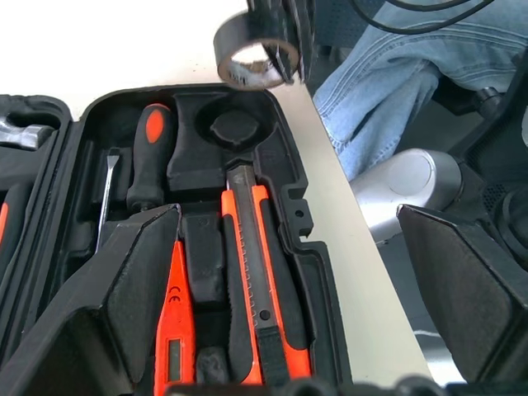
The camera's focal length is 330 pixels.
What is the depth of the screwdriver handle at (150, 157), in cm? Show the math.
Actual size ≈ 2.3 cm
Edge pixels: (133, 155), (168, 161)
Size in pixels = √((168 - 133)² + (161 - 155)²) = 36 px
Distance = focal length × actual size / size in pixels = 330 × 2.3 / 36 = 21.1 cm
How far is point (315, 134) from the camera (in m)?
0.253
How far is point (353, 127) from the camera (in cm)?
77.0
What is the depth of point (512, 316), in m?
0.061
